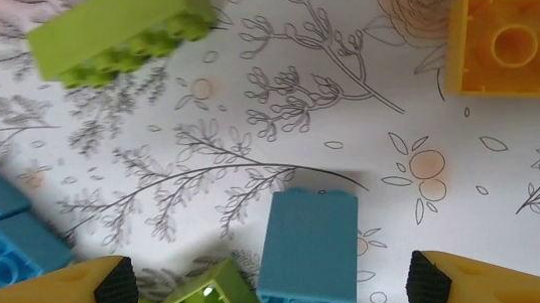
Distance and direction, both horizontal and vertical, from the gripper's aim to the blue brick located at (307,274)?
Right by 0.5 in, down by 1.0 in.

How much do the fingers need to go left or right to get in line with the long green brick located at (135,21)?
Left by 1.8 in.

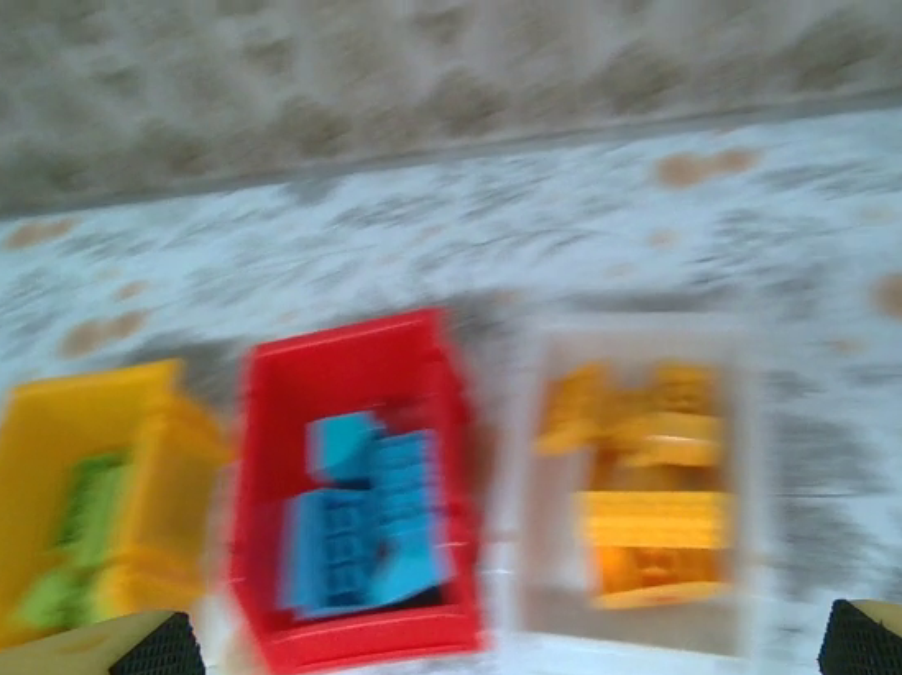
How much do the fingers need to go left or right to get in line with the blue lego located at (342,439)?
Left by 3.5 in.

